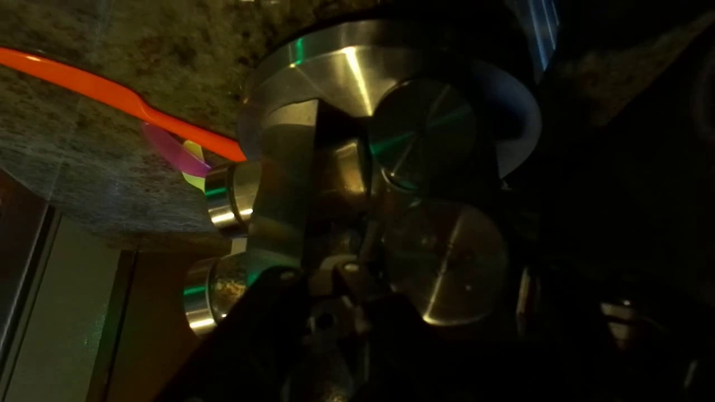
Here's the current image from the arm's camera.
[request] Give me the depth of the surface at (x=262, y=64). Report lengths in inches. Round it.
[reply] Looks like 8 inches.
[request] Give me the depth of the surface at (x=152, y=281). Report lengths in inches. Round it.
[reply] Looks like 23 inches.
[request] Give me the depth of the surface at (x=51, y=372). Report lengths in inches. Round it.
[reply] Looks like 22 inches.
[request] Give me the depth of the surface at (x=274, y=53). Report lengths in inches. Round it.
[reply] Looks like 8 inches.
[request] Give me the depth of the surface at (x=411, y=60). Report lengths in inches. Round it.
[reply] Looks like 7 inches.
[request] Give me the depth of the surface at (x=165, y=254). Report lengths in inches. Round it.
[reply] Looks like 23 inches.
